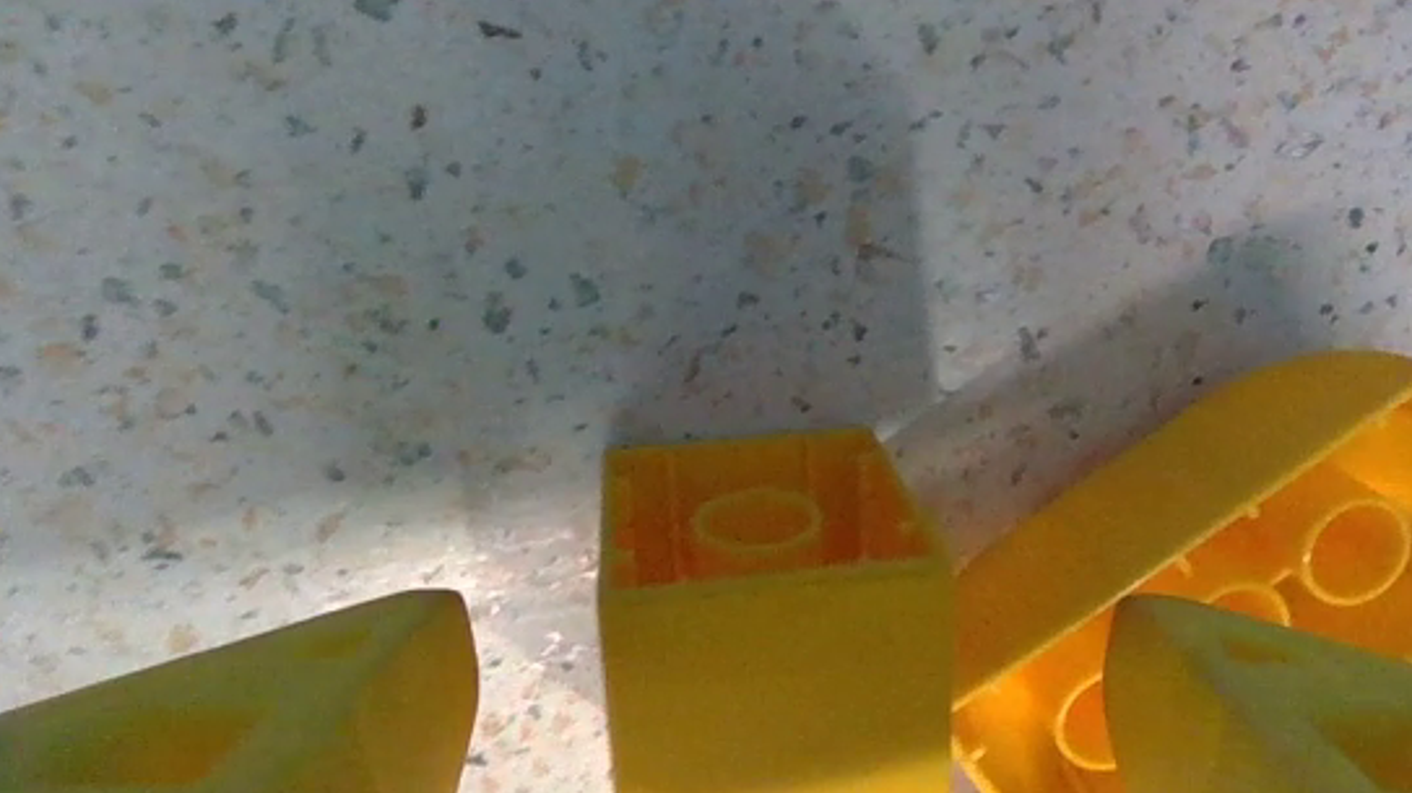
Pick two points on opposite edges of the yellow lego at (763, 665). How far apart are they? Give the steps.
Physical span ≈ 3.1 cm
Endpoints: (604, 665), (950, 665)
Span in pixels = 950 - 604 = 346 px
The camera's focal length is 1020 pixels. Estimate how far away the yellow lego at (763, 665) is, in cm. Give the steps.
Distance from the camera = focal length * physical span / span in pixels = 1020 * 3.1 / 346 = 9.1 cm
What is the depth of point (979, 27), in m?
0.110
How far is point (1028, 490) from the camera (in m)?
0.125
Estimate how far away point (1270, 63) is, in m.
0.116
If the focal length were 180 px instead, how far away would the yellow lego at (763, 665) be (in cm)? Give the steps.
Distance from the camera = focal length * physical span / span in pixels = 180 * 3.1 / 346 = 1.6 cm
